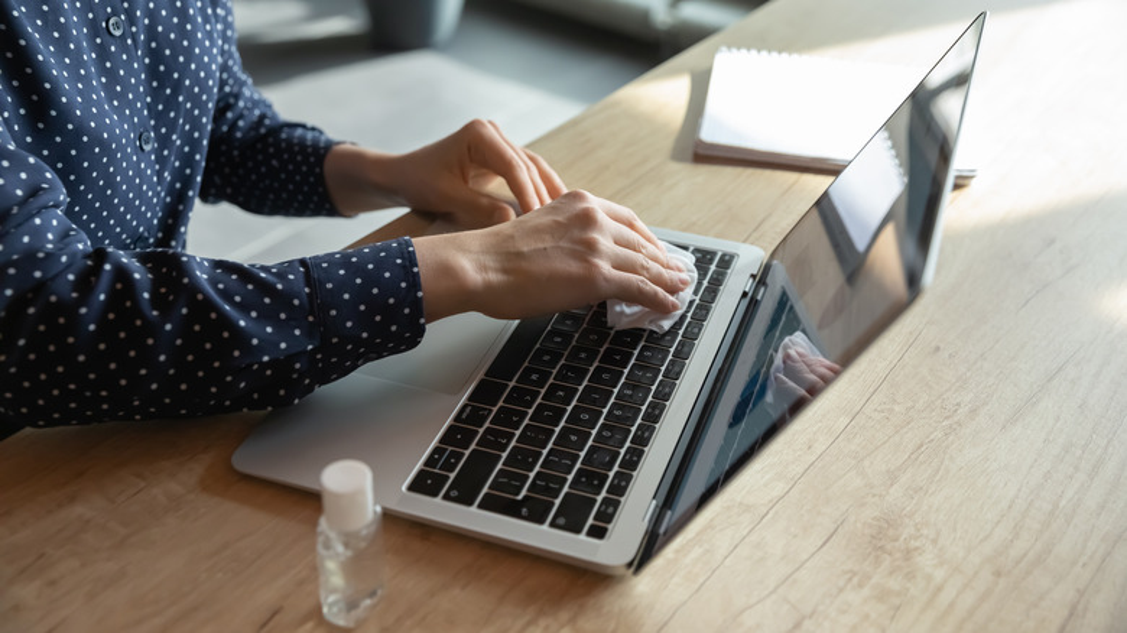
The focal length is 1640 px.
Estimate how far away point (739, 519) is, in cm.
81.3
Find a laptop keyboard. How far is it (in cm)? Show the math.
Pixel: (567, 414)
Endpoints: (460, 503), (734, 257)
Apparent size = sqrt((734 - 460)^2 + (503 - 257)^2) = 368 px
Actual size: about 19.3 cm
Distance = focal length * actual size / apparent size = 1640 * 19.3 / 368 = 86.0 cm
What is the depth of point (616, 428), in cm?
85.5
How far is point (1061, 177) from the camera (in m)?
1.11
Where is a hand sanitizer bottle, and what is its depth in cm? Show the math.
Pixel: (348, 544)
Endpoints: (347, 460), (350, 626)
Apparent size = sqrt((350 - 347)^2 + (626 - 460)^2) = 166 px
Actual size: about 7.5 cm
Distance = focal length * actual size / apparent size = 1640 * 7.5 / 166 = 74.1 cm
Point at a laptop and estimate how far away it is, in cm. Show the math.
Pixel: (637, 395)
Endpoints: (256, 476), (950, 187)
Apparent size = sqrt((950 - 256)^2 + (476 - 187)^2) = 752 px
Actual size: about 39.2 cm
Distance = focal length * actual size / apparent size = 1640 * 39.2 / 752 = 85.5 cm
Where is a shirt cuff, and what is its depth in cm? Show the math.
Pixel: (369, 302)
Endpoints: (350, 370), (385, 242)
Apparent size = sqrt((385 - 350)^2 + (370 - 242)^2) = 133 px
Actual size: about 7.0 cm
Distance = focal length * actual size / apparent size = 1640 * 7.0 / 133 = 86.3 cm
